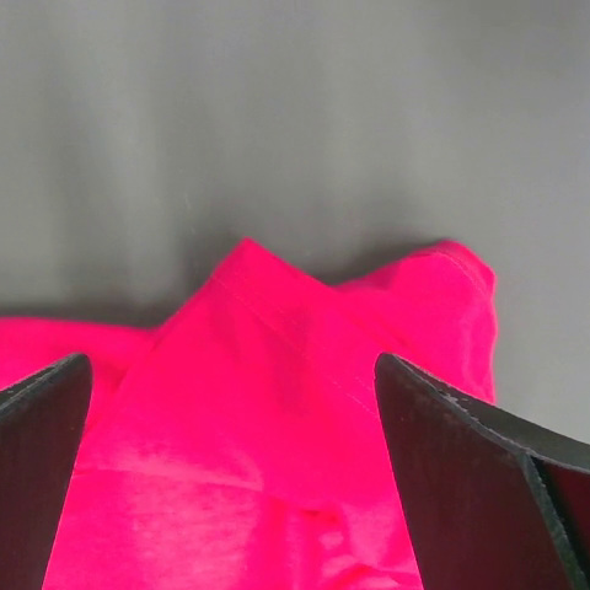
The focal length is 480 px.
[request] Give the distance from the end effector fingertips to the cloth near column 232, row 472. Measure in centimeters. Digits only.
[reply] 7.2
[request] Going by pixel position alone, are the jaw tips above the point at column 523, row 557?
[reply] yes
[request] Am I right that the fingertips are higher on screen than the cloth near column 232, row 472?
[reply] yes
